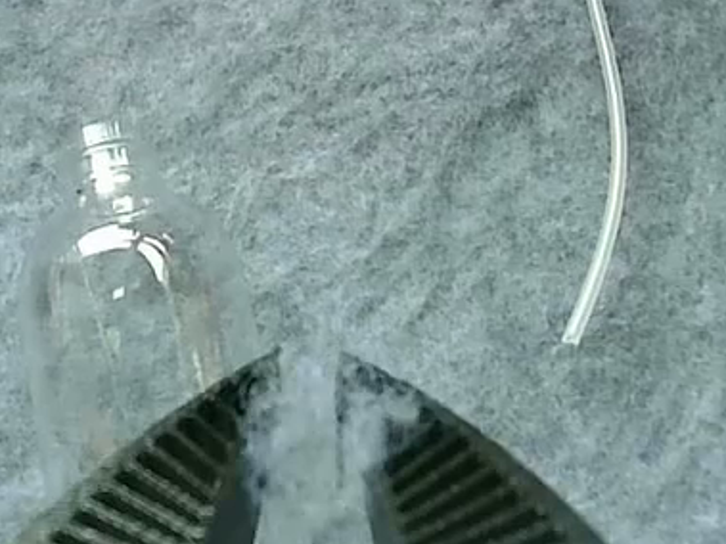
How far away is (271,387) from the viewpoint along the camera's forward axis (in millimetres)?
133

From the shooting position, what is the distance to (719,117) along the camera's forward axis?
18.3 cm

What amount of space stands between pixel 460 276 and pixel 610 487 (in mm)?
49

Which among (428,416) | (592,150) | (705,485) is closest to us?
(428,416)

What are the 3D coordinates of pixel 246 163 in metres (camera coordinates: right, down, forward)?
(-0.026, -0.024, 0.191)

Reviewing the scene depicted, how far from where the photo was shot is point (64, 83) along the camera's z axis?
203 millimetres

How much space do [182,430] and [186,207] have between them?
0.082m

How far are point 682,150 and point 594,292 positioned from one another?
0.038 metres

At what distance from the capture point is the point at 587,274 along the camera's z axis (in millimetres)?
175

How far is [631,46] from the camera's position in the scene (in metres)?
0.191

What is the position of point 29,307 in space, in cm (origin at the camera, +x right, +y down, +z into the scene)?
(-7.3, 0.8, 18.6)

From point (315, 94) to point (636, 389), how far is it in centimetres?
9.3

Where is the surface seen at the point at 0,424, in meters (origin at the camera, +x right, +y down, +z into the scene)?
(-0.076, 0.032, 0.179)

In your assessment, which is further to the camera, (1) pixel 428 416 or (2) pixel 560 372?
(2) pixel 560 372

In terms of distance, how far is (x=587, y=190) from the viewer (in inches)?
7.12

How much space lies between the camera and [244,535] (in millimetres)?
117

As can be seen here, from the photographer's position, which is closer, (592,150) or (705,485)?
(705,485)

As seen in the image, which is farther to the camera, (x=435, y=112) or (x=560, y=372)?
(x=435, y=112)

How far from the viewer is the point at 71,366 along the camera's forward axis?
0.593ft

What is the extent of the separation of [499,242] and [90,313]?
3.46 inches

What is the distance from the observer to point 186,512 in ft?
0.331

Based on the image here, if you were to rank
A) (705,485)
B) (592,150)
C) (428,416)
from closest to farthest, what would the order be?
(428,416), (705,485), (592,150)

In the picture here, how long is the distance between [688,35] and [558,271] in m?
0.061
